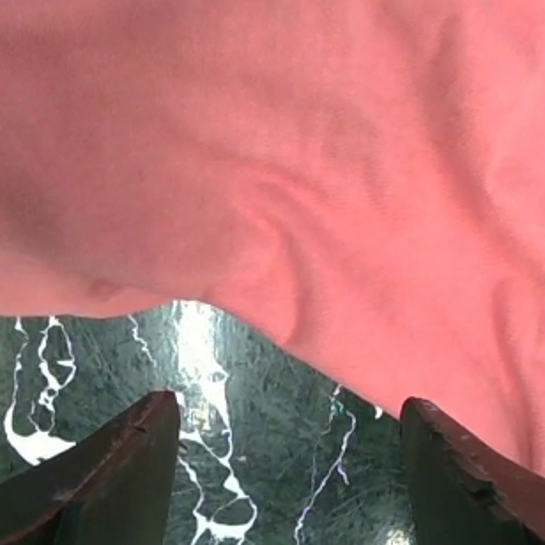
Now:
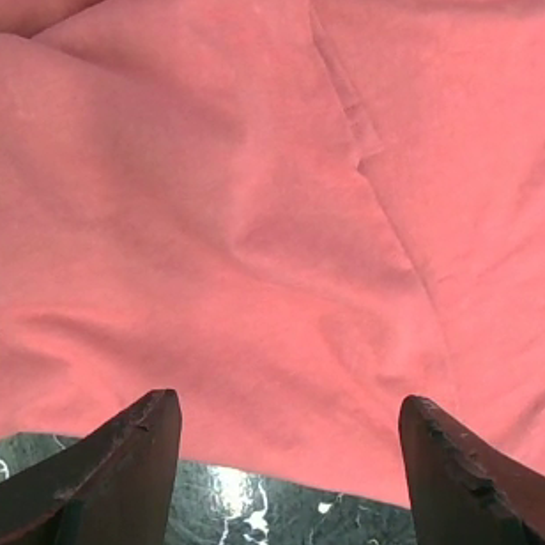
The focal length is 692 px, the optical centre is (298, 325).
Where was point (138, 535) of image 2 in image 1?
on the gripper
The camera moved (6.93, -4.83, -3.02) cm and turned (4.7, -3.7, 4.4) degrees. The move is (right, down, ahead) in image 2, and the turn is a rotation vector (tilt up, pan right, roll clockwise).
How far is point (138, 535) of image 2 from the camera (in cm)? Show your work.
Match in image 1: it moves with the camera, so can't triangulate
Depth by eye ≈ 11.5 cm
